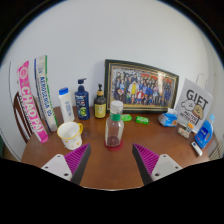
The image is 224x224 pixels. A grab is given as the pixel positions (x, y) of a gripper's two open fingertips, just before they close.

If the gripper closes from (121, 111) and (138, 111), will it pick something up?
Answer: No

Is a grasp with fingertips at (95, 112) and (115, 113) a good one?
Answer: No

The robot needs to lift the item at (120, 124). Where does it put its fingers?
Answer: [[104, 110], [127, 114]]

